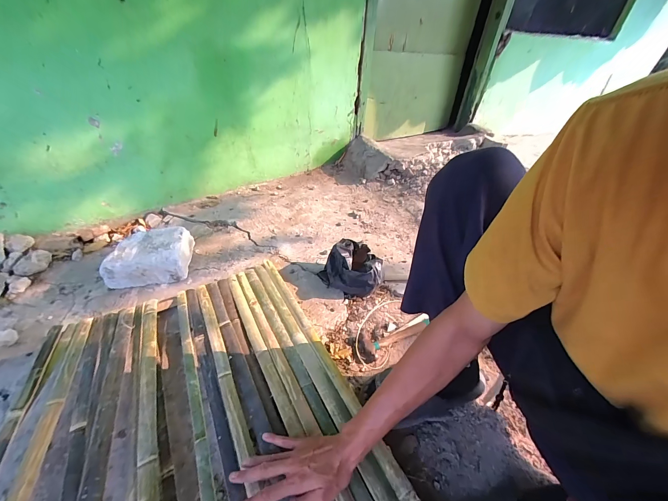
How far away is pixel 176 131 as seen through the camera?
1114 mm

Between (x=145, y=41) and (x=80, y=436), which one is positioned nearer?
(x=80, y=436)

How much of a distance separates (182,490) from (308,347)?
0.341 metres

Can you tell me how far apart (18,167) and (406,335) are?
137.0cm

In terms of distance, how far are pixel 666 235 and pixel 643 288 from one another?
4.3 centimetres

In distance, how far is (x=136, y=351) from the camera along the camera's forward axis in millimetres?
695

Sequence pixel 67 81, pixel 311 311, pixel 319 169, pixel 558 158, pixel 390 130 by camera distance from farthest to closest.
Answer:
pixel 390 130 → pixel 319 169 → pixel 67 81 → pixel 311 311 → pixel 558 158

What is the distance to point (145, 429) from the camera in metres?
0.533

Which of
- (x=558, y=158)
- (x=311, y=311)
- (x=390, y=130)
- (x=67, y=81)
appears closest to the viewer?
(x=558, y=158)

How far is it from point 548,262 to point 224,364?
64.2 cm

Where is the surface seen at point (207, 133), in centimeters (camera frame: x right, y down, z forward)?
(-52.7, -48.6, 117.1)

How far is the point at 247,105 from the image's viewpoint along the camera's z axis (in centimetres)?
118.7

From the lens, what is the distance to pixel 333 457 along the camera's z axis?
1.481ft

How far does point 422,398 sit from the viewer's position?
0.426 metres

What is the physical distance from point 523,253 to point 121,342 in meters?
0.843

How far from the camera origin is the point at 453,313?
40.4cm

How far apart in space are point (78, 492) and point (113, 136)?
3.510 feet

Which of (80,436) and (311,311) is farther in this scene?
(311,311)

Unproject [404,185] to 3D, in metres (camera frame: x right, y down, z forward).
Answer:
(0.346, -0.322, 1.389)

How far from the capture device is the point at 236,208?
1242 millimetres

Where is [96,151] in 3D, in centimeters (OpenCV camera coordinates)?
(-87.2, -36.2, 103.4)

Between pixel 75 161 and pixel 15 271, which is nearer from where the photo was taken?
pixel 15 271

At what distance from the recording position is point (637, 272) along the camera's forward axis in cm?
20.3
